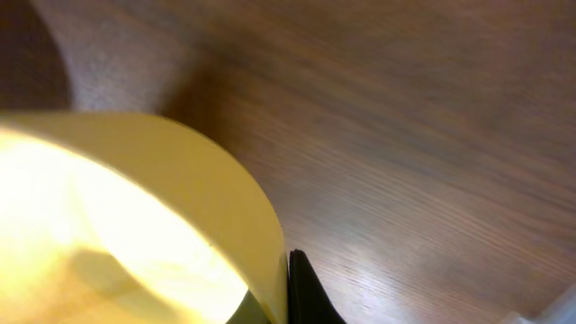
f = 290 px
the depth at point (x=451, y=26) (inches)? about 4.6 in
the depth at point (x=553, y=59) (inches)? about 4.8 in
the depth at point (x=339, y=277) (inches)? about 6.5 in
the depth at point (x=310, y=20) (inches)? about 4.6 in
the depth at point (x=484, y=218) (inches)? about 5.9 in
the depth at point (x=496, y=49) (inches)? about 4.8 in
